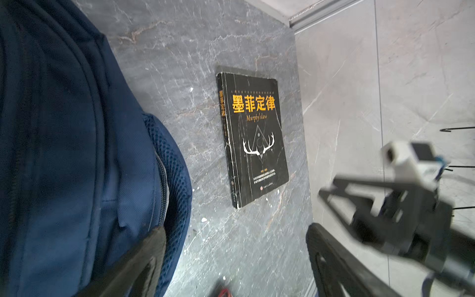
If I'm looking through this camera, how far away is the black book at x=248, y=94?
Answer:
30.5 cm
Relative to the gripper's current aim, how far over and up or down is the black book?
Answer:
right by 2.5 cm; up by 2.4 cm
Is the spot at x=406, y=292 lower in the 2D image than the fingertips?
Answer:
yes
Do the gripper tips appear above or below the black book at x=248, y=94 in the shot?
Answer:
below
